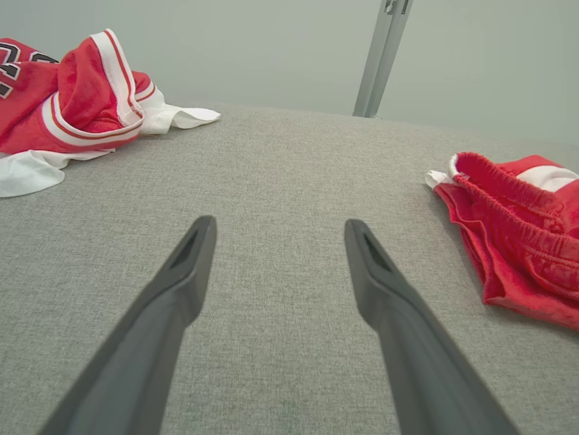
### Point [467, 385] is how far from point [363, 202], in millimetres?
The straight-line distance between point [363, 202] and point [467, 385] is 224 millimetres.

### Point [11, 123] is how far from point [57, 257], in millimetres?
The straight-line distance between point [57, 257] and point [11, 123] is 139 millimetres.

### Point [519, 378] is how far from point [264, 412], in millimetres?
The straight-line distance between point [264, 412] and point [519, 378] is 145 millimetres.

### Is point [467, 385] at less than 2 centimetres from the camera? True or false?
false

